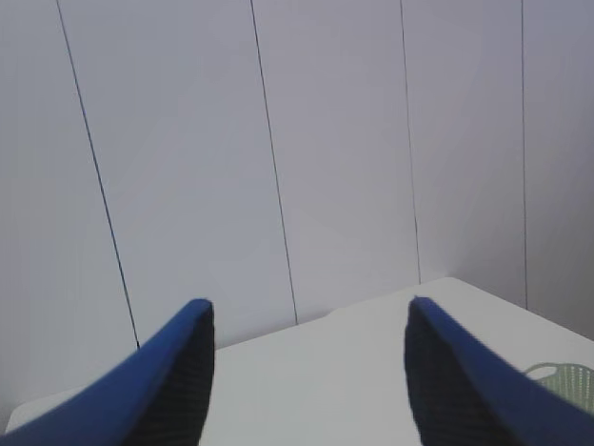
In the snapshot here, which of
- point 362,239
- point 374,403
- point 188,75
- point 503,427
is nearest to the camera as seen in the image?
point 503,427

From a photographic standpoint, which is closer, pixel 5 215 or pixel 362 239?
pixel 5 215

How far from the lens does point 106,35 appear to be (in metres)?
0.948

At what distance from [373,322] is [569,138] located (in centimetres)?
87.2

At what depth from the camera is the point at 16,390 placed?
105.4cm

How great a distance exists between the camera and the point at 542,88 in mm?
1371

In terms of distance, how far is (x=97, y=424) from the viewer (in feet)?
0.228

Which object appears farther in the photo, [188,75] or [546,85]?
[546,85]

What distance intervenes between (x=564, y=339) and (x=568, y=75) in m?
0.820

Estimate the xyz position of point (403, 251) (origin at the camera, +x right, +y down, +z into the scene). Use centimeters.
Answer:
(30.3, 8.0, 133.9)

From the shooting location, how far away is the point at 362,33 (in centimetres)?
113.6

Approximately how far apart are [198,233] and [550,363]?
77.0cm

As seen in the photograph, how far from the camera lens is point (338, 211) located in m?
1.235

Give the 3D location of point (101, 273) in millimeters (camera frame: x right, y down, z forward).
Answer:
(-436, 113, 1061)

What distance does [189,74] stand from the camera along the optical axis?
1.022 meters

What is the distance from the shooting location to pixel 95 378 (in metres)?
1.119

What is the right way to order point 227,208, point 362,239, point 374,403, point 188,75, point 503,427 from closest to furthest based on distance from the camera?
point 503,427 < point 374,403 < point 188,75 < point 227,208 < point 362,239

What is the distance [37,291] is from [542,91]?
142.5 cm

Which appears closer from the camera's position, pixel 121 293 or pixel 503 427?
pixel 503 427

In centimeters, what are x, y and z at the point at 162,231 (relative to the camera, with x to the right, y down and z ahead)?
(-31.0, 1.8, 108.6)

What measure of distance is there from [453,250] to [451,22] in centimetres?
63.6

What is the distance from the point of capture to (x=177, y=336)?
0.098 m

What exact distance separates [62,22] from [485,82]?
1.052 metres
